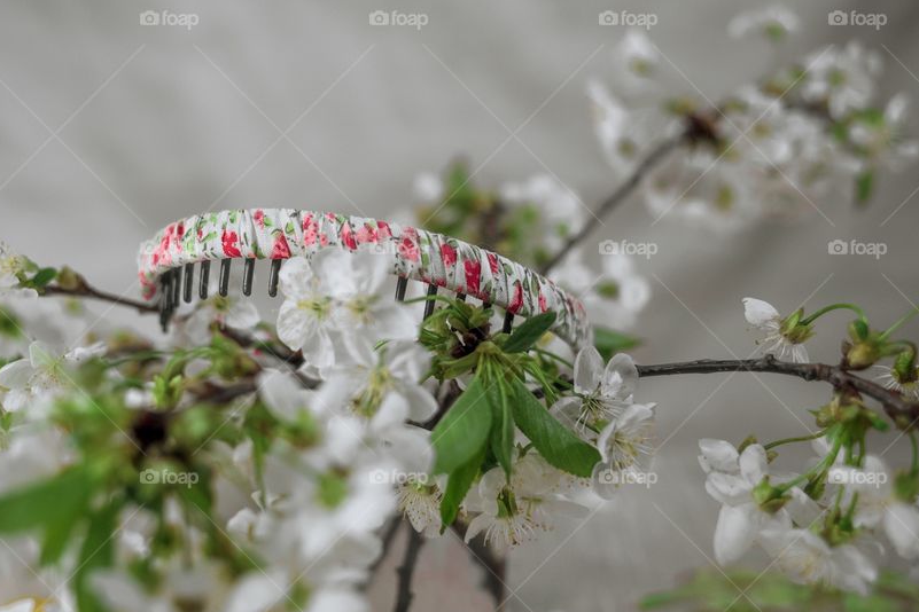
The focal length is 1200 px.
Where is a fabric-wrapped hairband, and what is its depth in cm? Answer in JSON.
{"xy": [349, 236], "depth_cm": 31.1}
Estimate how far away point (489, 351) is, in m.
0.288
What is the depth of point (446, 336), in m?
0.299
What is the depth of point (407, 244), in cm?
31.2
